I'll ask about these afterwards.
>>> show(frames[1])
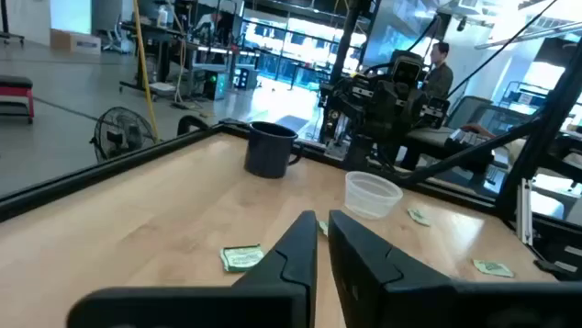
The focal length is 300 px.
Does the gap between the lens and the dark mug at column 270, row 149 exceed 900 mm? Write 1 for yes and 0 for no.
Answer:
0
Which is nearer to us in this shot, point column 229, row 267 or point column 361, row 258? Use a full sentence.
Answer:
Out of point column 229, row 267 and point column 361, row 258, closest to the camera is point column 361, row 258.
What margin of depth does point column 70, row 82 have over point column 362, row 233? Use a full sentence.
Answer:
Subtracting the depth of point column 362, row 233 from that of point column 70, row 82 gives 3888 mm.
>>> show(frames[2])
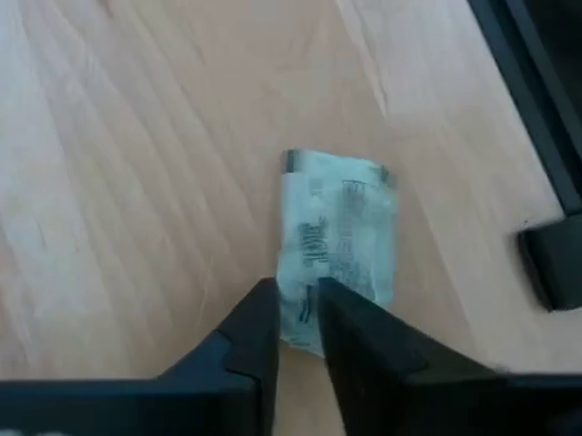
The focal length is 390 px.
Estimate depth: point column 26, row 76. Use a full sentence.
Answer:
The range from the camera to point column 26, row 76 is 88 mm.
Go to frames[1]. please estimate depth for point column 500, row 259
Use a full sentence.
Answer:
Point column 500, row 259 lies at roughly 503 mm from the camera.
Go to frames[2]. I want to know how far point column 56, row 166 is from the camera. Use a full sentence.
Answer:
The estimated depth of point column 56, row 166 from the camera is 88 mm.
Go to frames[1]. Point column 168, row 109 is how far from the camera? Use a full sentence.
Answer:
The camera sees point column 168, row 109 at a depth of 4051 mm.
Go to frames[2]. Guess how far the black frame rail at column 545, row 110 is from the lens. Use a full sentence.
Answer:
By my estimate, the black frame rail at column 545, row 110 is 112 mm from the camera.
